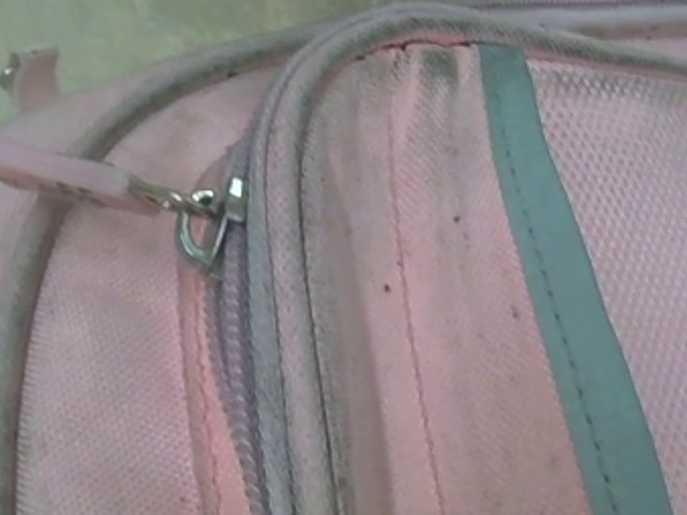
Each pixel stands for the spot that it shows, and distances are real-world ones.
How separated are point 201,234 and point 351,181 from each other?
0.072 ft

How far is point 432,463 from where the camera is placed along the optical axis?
105 millimetres

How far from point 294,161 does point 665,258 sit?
0.232ft

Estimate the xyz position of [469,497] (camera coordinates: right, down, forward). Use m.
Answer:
(0.017, 0.032, 0.106)

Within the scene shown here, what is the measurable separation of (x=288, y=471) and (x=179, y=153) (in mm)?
58

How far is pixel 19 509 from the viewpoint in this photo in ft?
0.312

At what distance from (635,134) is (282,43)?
64 mm

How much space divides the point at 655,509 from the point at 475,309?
0.131 feet

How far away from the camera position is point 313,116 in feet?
0.350

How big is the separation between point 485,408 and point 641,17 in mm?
120

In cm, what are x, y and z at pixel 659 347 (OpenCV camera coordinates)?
(5.0, 1.4, 12.7)

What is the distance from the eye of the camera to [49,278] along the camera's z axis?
0.352 feet

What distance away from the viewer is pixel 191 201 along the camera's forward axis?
0.106 metres

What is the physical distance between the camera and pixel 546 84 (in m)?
0.136

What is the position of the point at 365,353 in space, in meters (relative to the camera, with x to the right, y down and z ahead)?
(0.003, 0.013, 0.103)

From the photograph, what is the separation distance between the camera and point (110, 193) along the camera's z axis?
0.343ft

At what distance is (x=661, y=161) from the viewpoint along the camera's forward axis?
143 millimetres

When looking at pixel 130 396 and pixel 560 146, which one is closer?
pixel 130 396

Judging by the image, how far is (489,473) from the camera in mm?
108

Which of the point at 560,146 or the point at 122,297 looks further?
the point at 560,146

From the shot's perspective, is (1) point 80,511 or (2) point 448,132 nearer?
(1) point 80,511
